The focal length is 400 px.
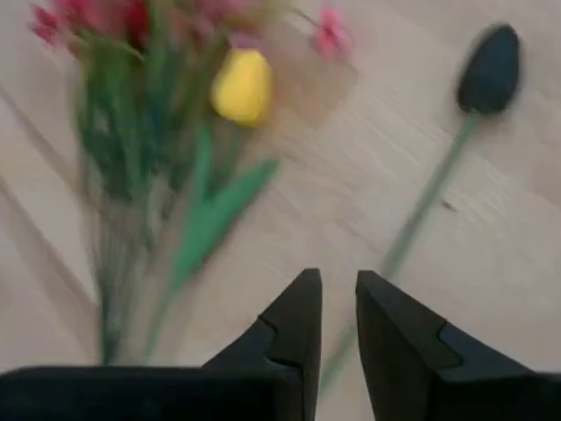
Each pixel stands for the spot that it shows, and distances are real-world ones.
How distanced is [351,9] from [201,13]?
4.38 inches

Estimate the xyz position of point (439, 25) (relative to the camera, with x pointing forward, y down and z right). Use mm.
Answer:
(248, -117, 101)

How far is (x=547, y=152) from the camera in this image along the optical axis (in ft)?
0.693

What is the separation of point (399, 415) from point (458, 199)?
0.573 ft

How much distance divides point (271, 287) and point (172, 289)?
6.8cm

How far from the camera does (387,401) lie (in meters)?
0.077

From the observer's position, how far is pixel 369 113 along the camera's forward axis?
249 mm

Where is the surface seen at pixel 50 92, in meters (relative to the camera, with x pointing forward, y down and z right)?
(0.339, -0.098, -0.189)

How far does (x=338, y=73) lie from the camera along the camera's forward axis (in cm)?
26.2

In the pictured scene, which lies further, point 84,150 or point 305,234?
point 84,150

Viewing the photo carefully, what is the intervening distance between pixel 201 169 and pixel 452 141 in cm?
15.6

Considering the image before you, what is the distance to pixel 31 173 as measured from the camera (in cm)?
32.5

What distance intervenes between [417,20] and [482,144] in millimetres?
94

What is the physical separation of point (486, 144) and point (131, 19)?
0.258 meters

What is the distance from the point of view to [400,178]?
0.234 metres

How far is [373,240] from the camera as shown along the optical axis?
230 mm

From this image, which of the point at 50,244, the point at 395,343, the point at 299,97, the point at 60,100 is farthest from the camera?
the point at 60,100

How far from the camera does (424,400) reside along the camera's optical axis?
2.38 inches

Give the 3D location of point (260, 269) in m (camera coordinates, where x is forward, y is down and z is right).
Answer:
(0.248, 0.036, -0.012)

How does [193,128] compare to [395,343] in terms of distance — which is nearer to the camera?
[395,343]

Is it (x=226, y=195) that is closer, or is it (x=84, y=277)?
(x=226, y=195)

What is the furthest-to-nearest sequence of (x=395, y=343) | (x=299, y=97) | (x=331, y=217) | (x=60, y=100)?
(x=60, y=100) → (x=299, y=97) → (x=331, y=217) → (x=395, y=343)

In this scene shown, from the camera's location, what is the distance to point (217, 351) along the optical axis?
0.245 metres
